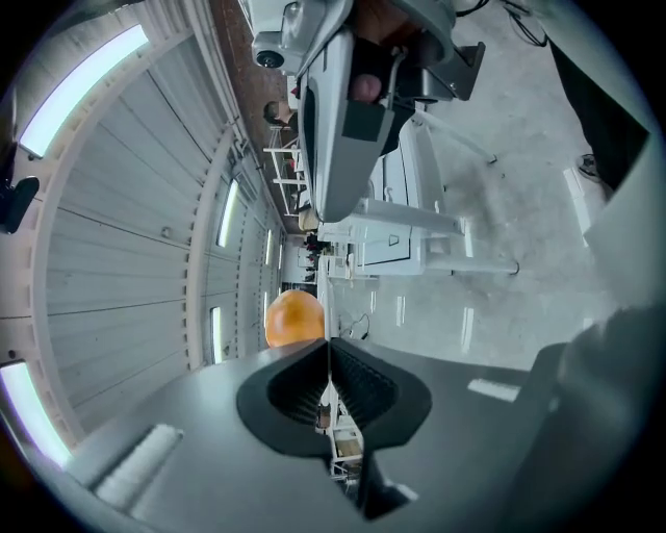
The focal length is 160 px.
Query: What's the length of the vector from the food near 293,318 to the surface at 392,344 in feet?
Result: The distance of the food near 293,318 from the surface at 392,344 is about 6.7 ft.
Query: Say the depth of the food near 293,318. (Unit: feet)
Result: From the look of it, the food near 293,318 is 0.5 ft from the camera.
Query: Estimate depth: the surface at 392,344. (Unit: feet)
Result: From the lens, the surface at 392,344 is about 5.9 ft away.
Query: which is deeper the surface at 321,310 or the surface at 269,208
Result: As for the surface at 321,310 and the surface at 269,208, the farther away is the surface at 269,208.
Query: Distance of the surface at 247,228 from camera < 5.5 ft? Yes or no?
Result: No.
Query: Tell me how far into the scene the surface at 216,311 sits, measured from the camera. (Unit: feet)
Result: The camera is separated from the surface at 216,311 by 6.8 ft.
Query: What's the distance to the surface at 446,274 from the camera position in feet?
Result: The surface at 446,274 appears at a camera distance of 3.5 ft.
Query: How far from the camera would you say the surface at 435,286 is in feet?
Result: In this image, the depth of the surface at 435,286 is roughly 3.9 ft.
